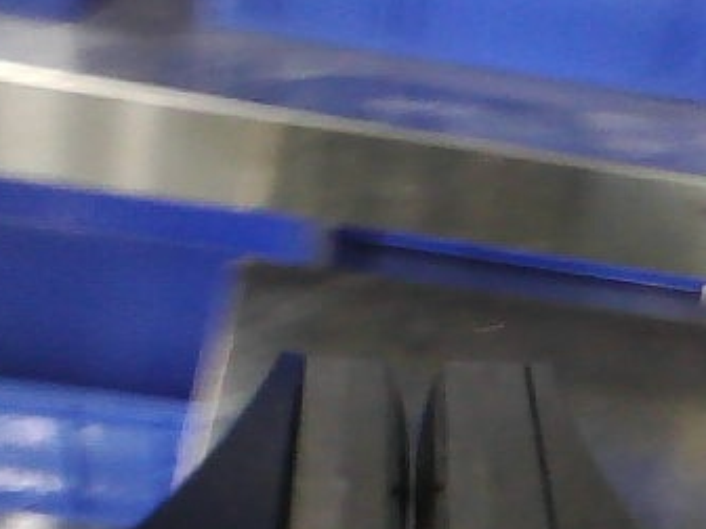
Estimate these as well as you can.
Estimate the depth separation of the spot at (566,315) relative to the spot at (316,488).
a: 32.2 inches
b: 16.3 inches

b: 16.3 inches

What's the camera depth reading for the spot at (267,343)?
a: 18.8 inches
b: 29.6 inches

a: 18.8 inches

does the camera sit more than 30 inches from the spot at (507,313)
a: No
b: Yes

a: No

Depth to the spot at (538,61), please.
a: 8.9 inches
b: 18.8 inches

b: 18.8 inches

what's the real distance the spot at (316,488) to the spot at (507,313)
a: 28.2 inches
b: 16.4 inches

b: 16.4 inches

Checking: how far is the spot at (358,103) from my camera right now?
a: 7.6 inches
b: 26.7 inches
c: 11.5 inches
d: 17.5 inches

d: 17.5 inches

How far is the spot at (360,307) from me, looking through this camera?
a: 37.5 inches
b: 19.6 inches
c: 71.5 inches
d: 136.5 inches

b: 19.6 inches

